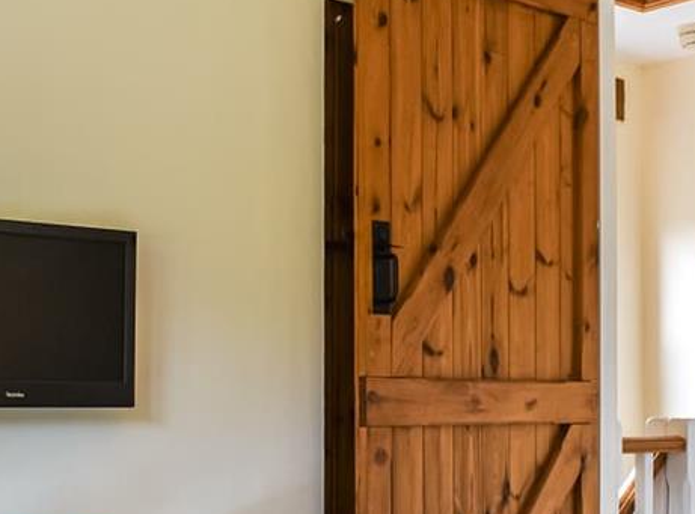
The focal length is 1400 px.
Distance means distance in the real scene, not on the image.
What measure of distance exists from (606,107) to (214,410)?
1.49 metres

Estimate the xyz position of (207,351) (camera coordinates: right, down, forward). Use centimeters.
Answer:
(-30, 20, 300)

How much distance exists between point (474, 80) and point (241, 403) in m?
1.01

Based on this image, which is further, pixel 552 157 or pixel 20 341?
pixel 552 157

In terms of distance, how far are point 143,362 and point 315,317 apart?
0.47m

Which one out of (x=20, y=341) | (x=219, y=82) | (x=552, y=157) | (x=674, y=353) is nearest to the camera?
(x=20, y=341)

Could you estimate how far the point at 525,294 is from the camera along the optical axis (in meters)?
3.50

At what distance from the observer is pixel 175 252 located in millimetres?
2960

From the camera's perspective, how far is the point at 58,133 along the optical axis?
2.81m

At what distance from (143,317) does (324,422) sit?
0.53 meters

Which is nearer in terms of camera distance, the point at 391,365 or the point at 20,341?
the point at 20,341

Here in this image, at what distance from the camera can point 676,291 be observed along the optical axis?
552 centimetres

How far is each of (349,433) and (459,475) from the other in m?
0.31

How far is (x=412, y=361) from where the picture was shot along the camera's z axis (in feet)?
10.5

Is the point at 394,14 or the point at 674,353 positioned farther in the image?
the point at 674,353

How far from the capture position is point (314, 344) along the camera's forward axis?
318 cm

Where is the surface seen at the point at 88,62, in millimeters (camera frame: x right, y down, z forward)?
(-516, -385, 2868)

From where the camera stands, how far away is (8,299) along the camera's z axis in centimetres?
260

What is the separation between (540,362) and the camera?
3.53 metres

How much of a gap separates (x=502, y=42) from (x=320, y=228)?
72 cm

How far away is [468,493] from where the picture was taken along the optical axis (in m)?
3.29

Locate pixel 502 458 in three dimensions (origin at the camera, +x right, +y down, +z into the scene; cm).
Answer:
(38, 49, 338)

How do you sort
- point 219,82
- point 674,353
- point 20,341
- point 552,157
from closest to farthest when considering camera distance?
point 20,341 → point 219,82 → point 552,157 → point 674,353
